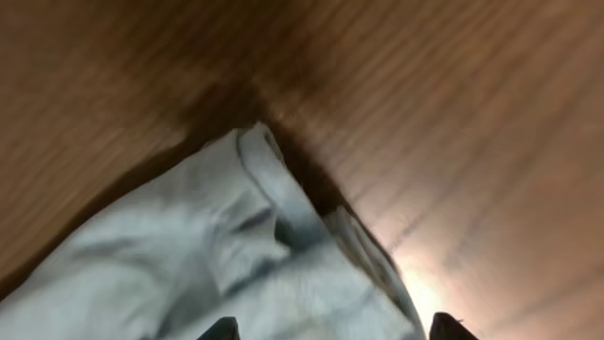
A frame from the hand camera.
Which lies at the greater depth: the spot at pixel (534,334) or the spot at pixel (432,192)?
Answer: The spot at pixel (534,334)
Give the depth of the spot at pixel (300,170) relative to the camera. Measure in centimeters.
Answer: 13.8 cm
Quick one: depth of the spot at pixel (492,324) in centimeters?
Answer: 16.4 cm
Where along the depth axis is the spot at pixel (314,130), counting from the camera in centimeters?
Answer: 13.4 cm
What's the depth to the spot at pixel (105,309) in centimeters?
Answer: 14.3 cm
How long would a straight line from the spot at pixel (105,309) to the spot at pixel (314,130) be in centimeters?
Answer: 9.1 cm
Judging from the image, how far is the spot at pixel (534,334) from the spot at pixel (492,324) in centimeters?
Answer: 2.1 cm
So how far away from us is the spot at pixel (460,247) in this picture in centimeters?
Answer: 15.1 cm
